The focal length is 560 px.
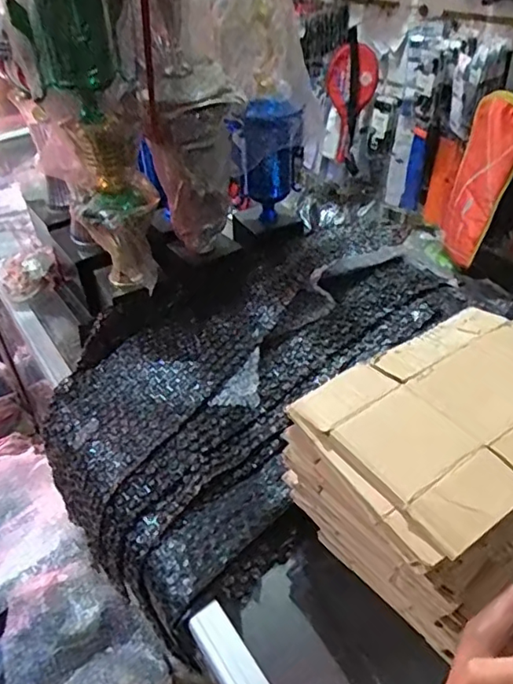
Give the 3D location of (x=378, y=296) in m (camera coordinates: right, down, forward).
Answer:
(0.143, -0.054, 0.663)

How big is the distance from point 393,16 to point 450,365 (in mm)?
2198

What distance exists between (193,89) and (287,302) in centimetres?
25.6

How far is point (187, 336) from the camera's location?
2.152 ft

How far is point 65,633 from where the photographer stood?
3.188 feet

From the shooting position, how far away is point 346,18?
7.843 ft

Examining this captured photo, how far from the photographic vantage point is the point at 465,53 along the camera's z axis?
182.9cm

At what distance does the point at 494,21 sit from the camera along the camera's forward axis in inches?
75.82

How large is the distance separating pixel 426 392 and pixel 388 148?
2.163 meters

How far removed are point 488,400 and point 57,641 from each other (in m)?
0.885

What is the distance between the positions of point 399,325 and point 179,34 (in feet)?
1.254

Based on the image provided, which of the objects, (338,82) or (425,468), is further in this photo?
(338,82)

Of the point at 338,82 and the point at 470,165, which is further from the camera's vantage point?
the point at 338,82

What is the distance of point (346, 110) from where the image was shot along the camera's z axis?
231.6 cm

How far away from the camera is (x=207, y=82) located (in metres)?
0.621

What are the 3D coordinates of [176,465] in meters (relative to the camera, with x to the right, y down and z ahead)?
(-0.079, 0.121, 0.552)

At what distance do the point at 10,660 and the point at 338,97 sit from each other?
219.5cm

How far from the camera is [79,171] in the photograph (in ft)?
1.996

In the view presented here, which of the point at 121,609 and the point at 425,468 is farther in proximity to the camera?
the point at 121,609

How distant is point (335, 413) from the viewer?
42.8 centimetres

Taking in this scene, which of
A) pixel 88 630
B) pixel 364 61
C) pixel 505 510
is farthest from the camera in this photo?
pixel 364 61

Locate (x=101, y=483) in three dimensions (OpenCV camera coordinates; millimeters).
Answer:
(-154, 140, 559)

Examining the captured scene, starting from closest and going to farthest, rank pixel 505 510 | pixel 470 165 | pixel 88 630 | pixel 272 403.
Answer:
1. pixel 505 510
2. pixel 272 403
3. pixel 88 630
4. pixel 470 165
